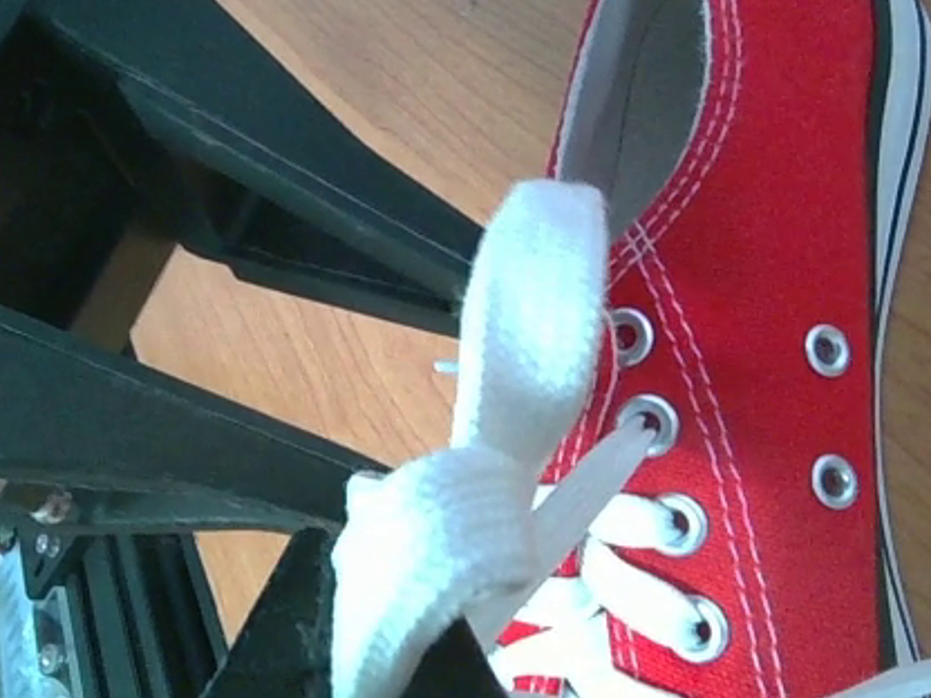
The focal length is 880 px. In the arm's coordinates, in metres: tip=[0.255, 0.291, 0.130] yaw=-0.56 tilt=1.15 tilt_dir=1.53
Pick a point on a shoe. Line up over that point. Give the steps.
Shoe: pixel (741, 130)
Spot straight below the gripper: (685, 611)
Gap right in the picture ≈ 0.028 m
Gap up in the picture ≈ 0.073 m
Picture right, in the arm's axes = (cos(yaw), sin(yaw)) = (cos(-0.56), sin(-0.56)) = (0.847, -0.531)
Picture up, in the arm's axes = (-sin(yaw), cos(yaw)) = (0.531, 0.847)
Move = gap right × picture right + gap up × picture up = 0.028 × (0.847, -0.531) + 0.073 × (0.531, 0.847) = (0.062, 0.047) m
New position = tip + move = (0.255, 0.291) + (0.062, 0.047) = (0.317, 0.338) m
Distance to move = √(0.062² + 0.047²) = 0.078 m
Lined up already (within 0.02 m)? 0.078 ≥ 0.02, so no
